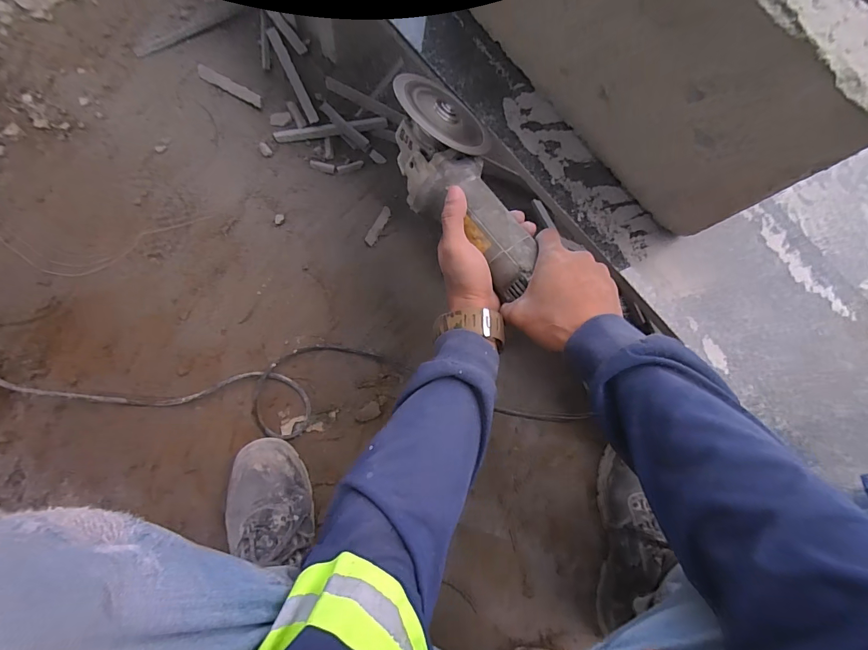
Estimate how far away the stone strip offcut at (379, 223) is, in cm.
65.5
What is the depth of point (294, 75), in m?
0.670
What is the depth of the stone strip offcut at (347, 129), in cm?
66.7
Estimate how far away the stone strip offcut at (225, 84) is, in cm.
66.4
